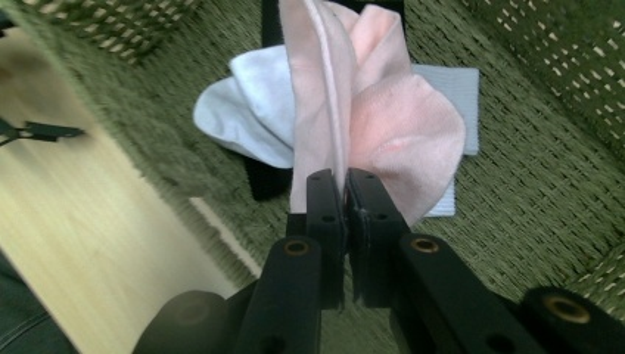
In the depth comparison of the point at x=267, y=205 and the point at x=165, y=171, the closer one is the point at x=165, y=171.
